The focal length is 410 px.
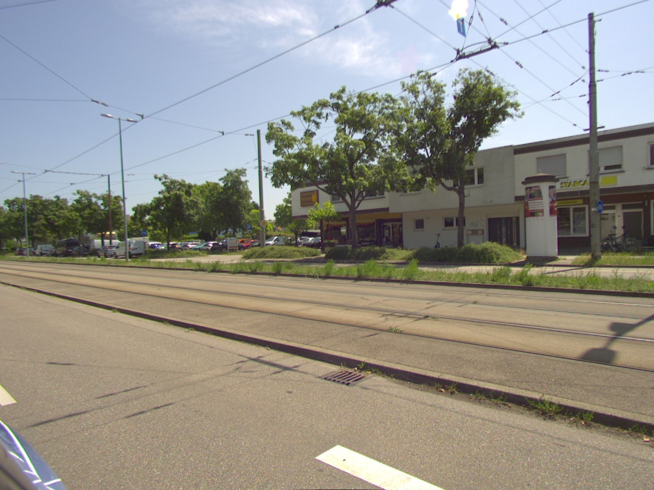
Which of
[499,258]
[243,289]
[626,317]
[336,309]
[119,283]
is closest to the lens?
[626,317]

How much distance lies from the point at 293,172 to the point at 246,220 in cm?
2215

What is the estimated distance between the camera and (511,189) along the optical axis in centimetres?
2665

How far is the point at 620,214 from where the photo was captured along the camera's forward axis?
24.9m

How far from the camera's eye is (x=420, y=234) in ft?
110

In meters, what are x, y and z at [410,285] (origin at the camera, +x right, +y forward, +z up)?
(2.48, 11.99, -1.16)

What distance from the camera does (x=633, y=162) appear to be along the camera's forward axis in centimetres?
2214

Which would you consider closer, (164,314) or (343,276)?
(164,314)

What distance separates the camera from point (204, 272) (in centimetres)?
1985

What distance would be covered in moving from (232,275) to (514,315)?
43.6 feet

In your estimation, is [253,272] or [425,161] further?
[425,161]

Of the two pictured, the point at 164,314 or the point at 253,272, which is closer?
the point at 164,314

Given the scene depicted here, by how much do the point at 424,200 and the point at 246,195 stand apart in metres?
23.7

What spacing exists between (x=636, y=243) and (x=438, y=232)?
14.3 m

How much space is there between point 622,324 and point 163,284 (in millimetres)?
14336

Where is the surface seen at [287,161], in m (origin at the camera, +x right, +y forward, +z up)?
(-2.47, 25.88, 5.14)

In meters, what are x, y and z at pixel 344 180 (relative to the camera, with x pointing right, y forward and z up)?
(1.22, 27.09, 4.16)

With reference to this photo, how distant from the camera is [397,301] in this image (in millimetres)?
9195

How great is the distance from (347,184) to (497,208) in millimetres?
11619

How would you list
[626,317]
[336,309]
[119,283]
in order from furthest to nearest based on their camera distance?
[119,283], [336,309], [626,317]

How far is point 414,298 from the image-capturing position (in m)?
9.66

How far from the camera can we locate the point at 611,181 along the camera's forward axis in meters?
22.8

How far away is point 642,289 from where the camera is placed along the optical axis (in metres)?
8.43
